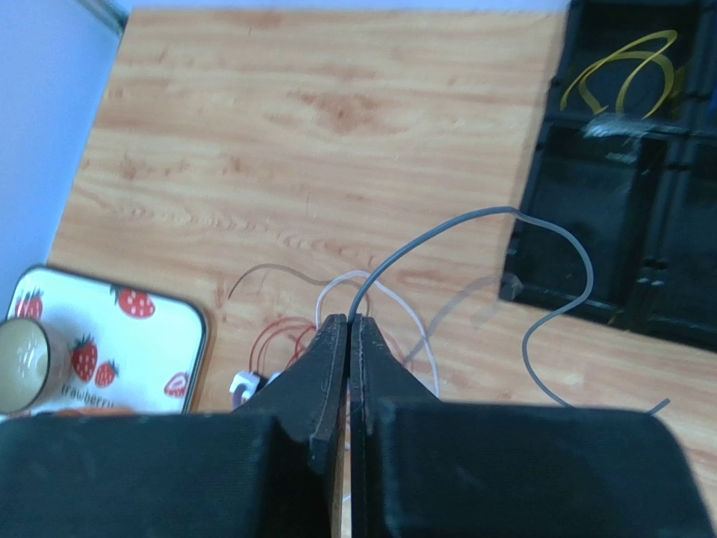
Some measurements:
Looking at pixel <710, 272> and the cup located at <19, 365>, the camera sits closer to pixel <710, 272>.
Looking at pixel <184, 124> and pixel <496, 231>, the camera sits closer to pixel <496, 231>.
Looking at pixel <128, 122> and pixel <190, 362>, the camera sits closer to pixel <190, 362>.
